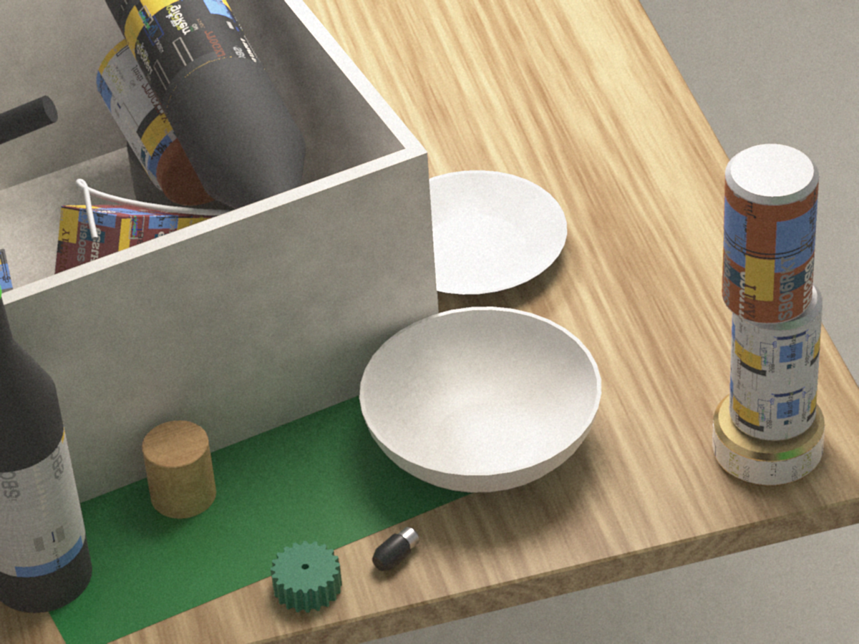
In camera coordinates, the bowl at (480,398) has a depth of 2.15 m.
The plate at (492,230) is at a depth of 2.30 m.
The distance of the bowl at (480,398) from the bottle at (215,96) is about 0.32 m.
In camera coordinates, the bottle at (215,96) has a depth of 2.12 m.
The spot at (779,368) lies at roughly 2.00 m from the camera.
The spot at (804,137) appears at a camera distance of 3.80 m.
